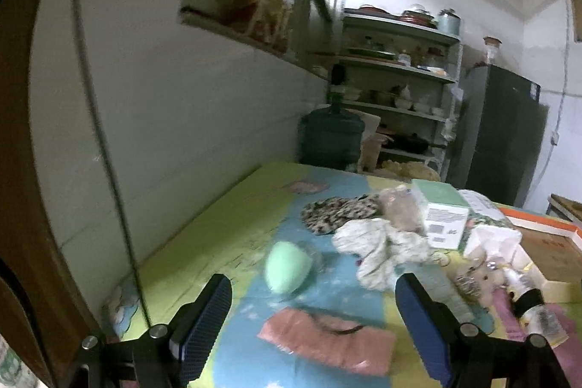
(1) If the mint green pouch were pushed sideways until it fit snugly against the white floral scrunchie seen at (380, 248), which way would it travel in the photo, right or left?
Solution: right
(2) If the picture were gradually cropped from its right side, which of the mint green pouch or the white floral scrunchie seen at (380, 248) would survive longer?
Solution: the mint green pouch
